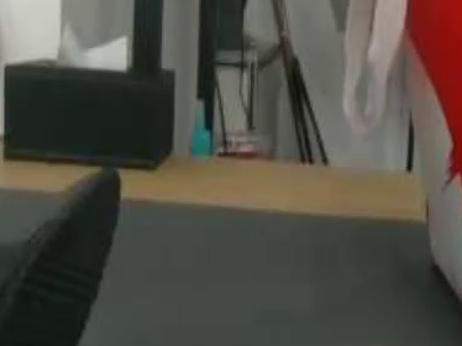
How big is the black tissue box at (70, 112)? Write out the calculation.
Real span ≈ 21.5 cm
Edge pixels: (5, 108), (173, 119)
Apparent span = √((173 - 5)² + (119 - 108)²) = 168 px
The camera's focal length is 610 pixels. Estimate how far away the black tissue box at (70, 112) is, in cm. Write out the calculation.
Distance = focal length · real span / apparent span = 610 · 21.5 / 168 = 78.1 cm
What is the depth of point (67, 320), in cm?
9.9
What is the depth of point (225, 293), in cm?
47.8
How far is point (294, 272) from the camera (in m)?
0.53
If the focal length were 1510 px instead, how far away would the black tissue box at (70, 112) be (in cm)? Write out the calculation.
Distance = focal length · real span / apparent span = 1510 · 21.5 / 168 = 193.2 cm
